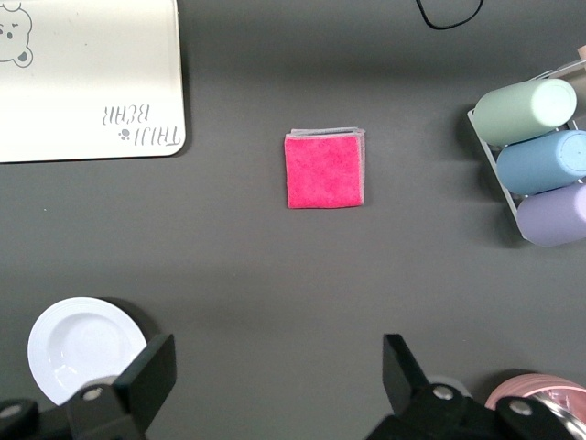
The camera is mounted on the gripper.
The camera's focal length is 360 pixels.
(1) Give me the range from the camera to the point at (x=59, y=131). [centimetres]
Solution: 59.6
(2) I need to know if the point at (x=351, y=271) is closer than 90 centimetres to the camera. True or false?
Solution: True.
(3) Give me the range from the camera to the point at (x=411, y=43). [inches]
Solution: 21.1
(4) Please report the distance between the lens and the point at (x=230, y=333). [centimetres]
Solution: 61.7
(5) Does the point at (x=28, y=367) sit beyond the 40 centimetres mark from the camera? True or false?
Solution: True.
